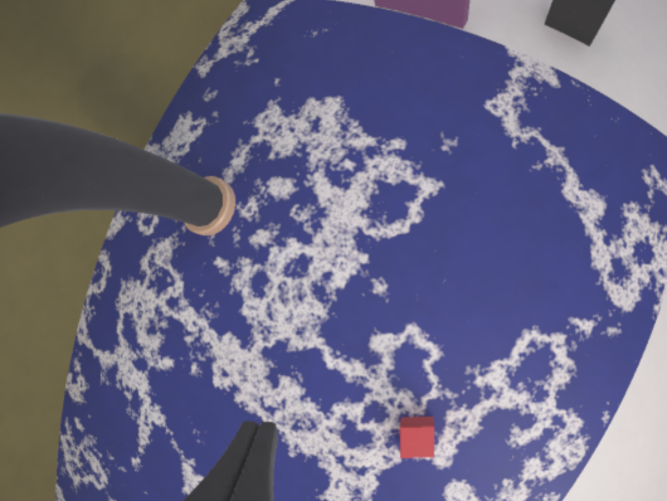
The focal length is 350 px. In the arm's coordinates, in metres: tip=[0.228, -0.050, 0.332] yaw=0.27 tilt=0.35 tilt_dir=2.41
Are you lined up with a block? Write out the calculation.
Block: at (417, 437)
Going straight down, the gripper lands at: (369, 347)
Gap right in the image ≈ 0.061 m
Gap up in the image ≈ -0.106 m
Image right, in the arm's axes = (cos(yaw), sin(yaw)) = (cos(0.27), sin(0.27)) = (0.964, 0.267)
Image up, in the arm's axes = (-sin(yaw), cos(yaw)) = (-0.267, 0.964)
Move = gap right × image right + gap up × image up = 0.061 × (0.964, 0.267) + (-0.106) × (-0.267, 0.964) = (0.087, -0.086) m
Goal = tip + move = (0.228, -0.050) + (0.087, -0.086) = (0.315, -0.136) m
Length of the move = √(0.087² + (-0.086)²) = 0.122 m
Lined up (within 0.02 m)? 0.122 ≥ 0.02, so no
